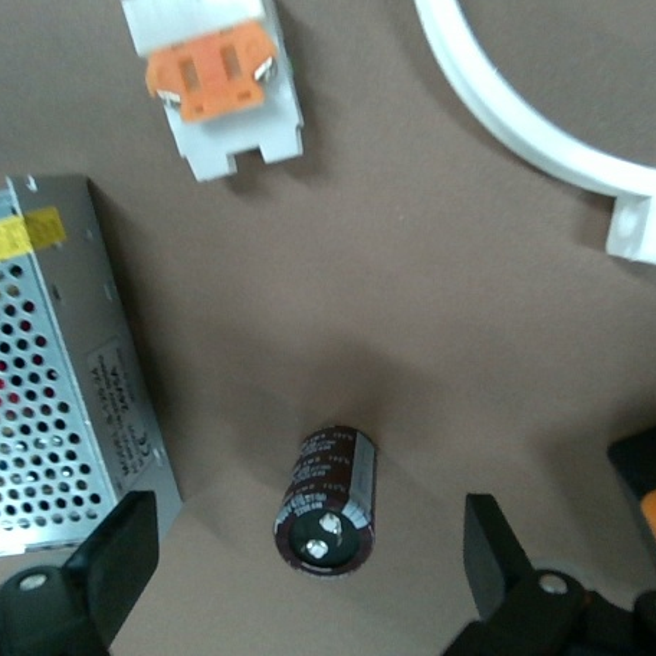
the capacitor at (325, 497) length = 0.049 m.
